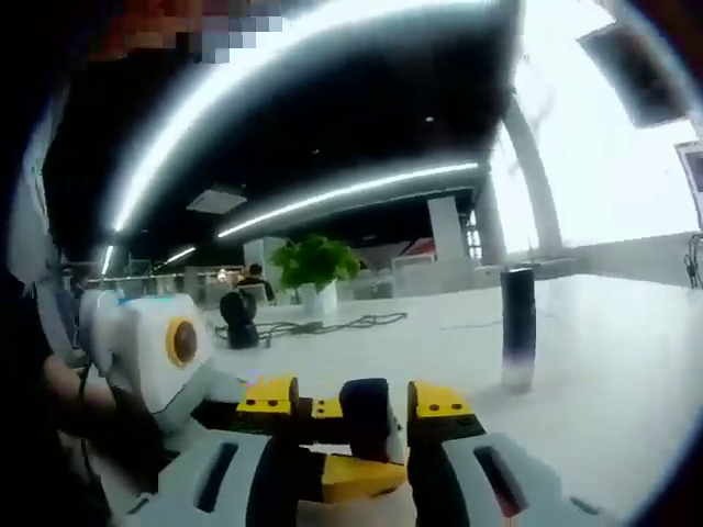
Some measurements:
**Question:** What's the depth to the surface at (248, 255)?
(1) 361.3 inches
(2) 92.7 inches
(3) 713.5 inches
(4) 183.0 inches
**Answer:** 4

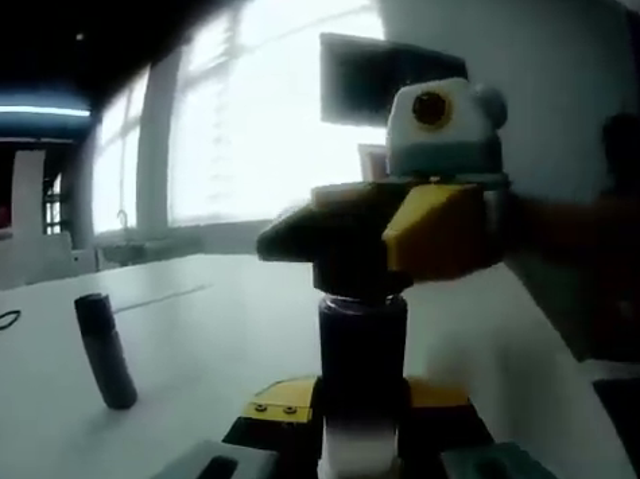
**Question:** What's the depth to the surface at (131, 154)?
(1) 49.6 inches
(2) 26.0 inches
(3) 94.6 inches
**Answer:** 3

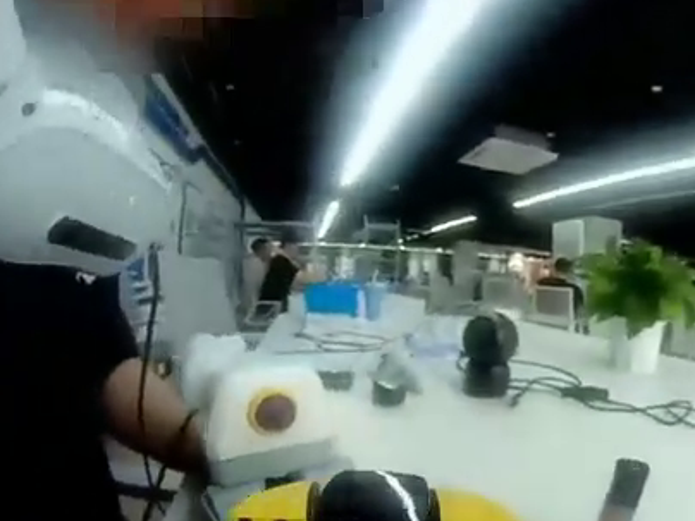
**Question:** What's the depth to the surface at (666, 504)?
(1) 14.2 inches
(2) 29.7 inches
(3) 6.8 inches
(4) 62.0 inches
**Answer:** 3

